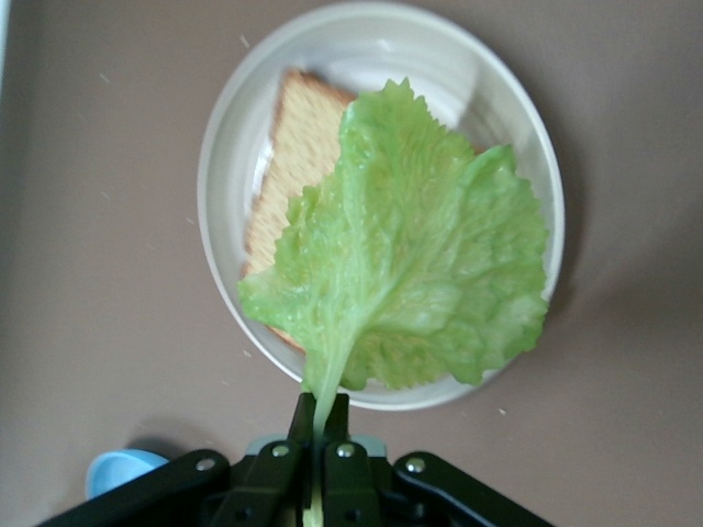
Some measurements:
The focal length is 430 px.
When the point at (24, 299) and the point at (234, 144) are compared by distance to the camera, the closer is the point at (234, 144).
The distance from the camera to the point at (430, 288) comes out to 13.5 cm.
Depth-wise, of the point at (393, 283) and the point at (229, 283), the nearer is the point at (393, 283).
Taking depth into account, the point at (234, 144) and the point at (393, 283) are 15.8 cm apart.
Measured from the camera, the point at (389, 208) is 13.2 cm away.
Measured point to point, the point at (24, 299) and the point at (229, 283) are 33.8 cm apart.
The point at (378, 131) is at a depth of 13.7 cm.
